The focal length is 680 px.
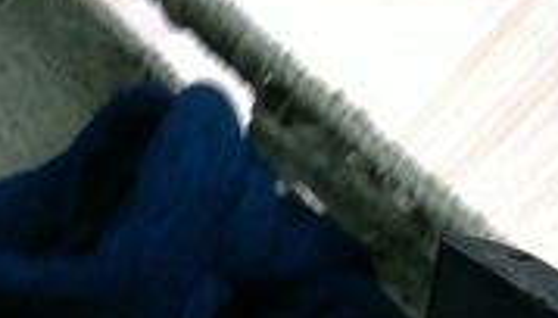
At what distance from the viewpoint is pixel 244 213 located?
0.478ft

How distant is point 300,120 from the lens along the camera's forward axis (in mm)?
161

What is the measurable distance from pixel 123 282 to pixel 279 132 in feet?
0.200

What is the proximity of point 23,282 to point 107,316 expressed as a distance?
0.019 metres

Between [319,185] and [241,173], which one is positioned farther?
[319,185]

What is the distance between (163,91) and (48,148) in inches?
3.41

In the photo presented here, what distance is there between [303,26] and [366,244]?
0.162m

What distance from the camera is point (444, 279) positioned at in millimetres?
99

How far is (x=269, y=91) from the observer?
163 mm

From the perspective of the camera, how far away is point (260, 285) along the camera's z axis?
16.4 cm

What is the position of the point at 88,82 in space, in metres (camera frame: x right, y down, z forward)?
(-0.074, -0.030, 0.259)

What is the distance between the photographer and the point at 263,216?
153mm

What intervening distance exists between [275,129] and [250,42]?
22mm

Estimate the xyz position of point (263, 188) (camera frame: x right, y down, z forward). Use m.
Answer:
(-0.004, 0.007, 0.153)

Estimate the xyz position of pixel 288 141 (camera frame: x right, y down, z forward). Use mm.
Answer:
(2, -4, 169)

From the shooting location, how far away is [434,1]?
1.086 ft

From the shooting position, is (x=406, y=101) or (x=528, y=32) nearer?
(x=406, y=101)

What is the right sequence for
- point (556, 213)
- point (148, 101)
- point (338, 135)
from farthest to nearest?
point (556, 213)
point (148, 101)
point (338, 135)

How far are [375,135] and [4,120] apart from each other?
0.543 ft

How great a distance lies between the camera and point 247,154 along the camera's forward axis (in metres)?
0.147

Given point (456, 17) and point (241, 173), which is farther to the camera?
point (456, 17)

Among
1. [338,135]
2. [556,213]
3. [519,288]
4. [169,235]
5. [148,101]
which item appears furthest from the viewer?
[556,213]

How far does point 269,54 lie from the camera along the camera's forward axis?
0.159 meters
